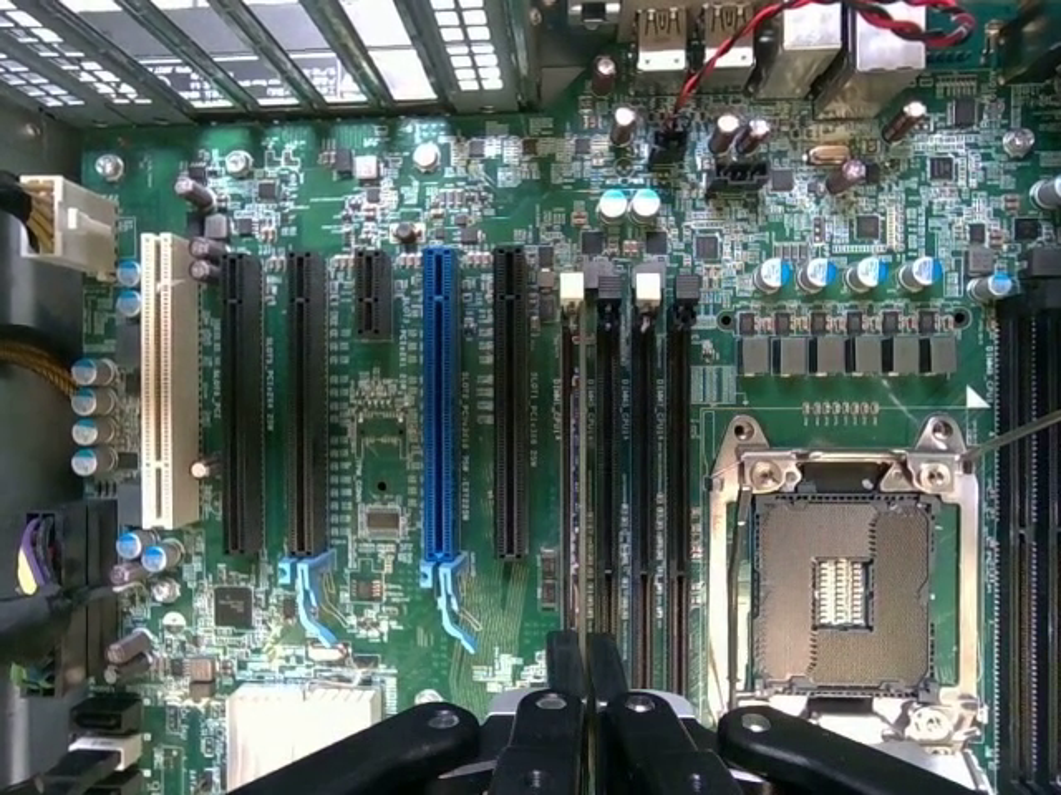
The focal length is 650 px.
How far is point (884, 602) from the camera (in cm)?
18.8
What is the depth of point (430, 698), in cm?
19.8
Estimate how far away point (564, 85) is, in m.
0.19
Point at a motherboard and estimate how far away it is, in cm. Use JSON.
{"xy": [448, 390], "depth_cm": 19.2}
